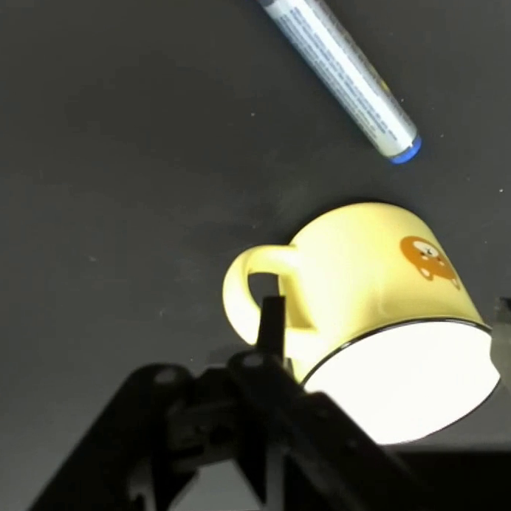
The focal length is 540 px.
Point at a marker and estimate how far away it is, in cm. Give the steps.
Pixel: (346, 76)
Edges: (323, 83), (363, 51)
Span in the image = √((363 − 323)² + (83 − 51)²) = 51 px
Actual span ≈ 2.0 cm
Depth = focal length × actual span / span in the image = 540 × 2.0 / 51 = 21.2 cm
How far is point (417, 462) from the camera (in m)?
0.092
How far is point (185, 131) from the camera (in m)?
0.236
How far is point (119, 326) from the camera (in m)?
0.312
